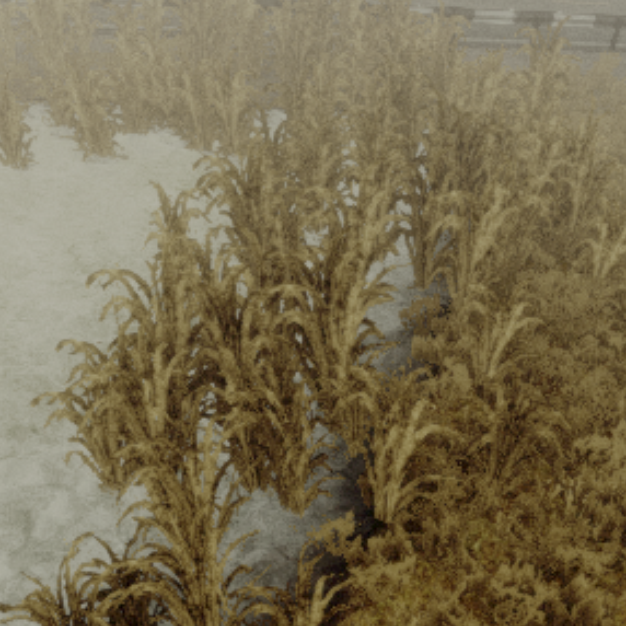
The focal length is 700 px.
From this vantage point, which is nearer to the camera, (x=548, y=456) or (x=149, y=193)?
(x=548, y=456)

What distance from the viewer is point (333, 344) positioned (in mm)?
5964

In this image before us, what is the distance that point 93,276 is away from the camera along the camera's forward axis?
20.1 ft

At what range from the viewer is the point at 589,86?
13.8m

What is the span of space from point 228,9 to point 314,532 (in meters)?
11.6

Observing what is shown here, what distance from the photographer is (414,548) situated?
5.73 m

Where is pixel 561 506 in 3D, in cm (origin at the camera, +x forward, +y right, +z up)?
(603, 218, -169)

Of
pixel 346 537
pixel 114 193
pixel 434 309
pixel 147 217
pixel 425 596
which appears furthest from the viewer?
pixel 114 193

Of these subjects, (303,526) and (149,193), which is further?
(149,193)

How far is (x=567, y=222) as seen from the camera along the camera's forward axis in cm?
941

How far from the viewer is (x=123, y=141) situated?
12894 mm

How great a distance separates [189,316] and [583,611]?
403cm

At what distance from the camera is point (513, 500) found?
6.23 meters

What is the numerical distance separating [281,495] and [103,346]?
128 inches

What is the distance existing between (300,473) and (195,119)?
7537 millimetres

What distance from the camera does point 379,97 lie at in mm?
10406

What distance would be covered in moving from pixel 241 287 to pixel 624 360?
4.67 meters

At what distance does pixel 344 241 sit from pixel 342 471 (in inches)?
95.7

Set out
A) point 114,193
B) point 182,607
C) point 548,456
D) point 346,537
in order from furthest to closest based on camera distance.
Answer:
point 114,193 → point 548,456 → point 346,537 → point 182,607

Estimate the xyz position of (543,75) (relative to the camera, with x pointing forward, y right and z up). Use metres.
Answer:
(10.92, 3.65, 3.73)

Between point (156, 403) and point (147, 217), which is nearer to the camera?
point (156, 403)

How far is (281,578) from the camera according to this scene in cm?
557

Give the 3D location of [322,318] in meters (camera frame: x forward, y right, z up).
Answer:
(6.04, 0.09, -0.05)
